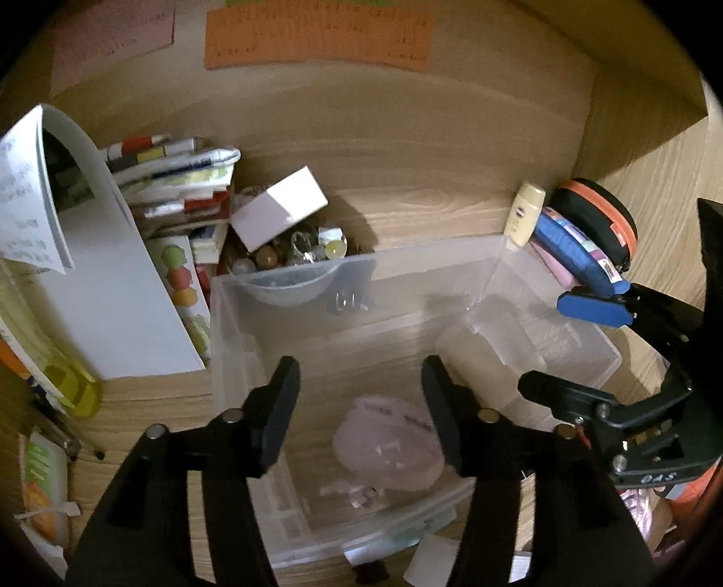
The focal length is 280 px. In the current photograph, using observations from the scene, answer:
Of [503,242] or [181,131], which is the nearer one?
[181,131]

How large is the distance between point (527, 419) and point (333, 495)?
15.6 centimetres

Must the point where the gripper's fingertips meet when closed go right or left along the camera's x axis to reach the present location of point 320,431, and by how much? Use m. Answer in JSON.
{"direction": "left", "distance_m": 0.028}

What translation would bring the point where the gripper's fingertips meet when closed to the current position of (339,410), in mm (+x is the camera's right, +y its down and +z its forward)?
(-15, 49, 53)

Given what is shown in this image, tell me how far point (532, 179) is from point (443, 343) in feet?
0.995

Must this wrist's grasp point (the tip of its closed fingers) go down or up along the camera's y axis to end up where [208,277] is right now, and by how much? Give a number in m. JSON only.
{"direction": "up", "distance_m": 0.044}

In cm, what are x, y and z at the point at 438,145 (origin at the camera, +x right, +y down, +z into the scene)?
(8.5, -16.1, 26.8)

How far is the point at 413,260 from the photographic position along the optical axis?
21.1 centimetres

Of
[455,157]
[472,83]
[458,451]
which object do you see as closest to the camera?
[458,451]

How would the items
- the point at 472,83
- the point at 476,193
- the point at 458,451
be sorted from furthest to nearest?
the point at 476,193 → the point at 472,83 → the point at 458,451

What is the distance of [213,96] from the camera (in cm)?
16.7

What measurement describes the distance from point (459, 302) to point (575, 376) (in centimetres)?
13.9

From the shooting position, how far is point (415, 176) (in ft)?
0.943

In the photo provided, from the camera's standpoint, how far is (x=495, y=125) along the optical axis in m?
0.265

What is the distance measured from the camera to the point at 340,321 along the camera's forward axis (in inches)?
9.41

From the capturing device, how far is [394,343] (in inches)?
9.11

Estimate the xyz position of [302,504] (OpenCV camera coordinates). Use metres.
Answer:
(-0.037, 0.131, 0.132)

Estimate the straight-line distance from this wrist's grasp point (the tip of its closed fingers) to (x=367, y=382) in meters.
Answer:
0.080

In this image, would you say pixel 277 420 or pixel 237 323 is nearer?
pixel 277 420

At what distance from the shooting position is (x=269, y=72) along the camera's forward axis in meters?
0.171

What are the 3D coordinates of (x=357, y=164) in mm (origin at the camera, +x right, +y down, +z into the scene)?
(-4, -128, 259)

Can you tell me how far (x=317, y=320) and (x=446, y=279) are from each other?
0.397 feet

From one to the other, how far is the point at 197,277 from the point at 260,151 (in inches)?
5.17

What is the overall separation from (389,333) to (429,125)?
0.217 meters

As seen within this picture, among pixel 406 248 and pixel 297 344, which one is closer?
pixel 406 248

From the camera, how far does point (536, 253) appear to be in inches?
14.31

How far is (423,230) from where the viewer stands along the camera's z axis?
0.342 metres
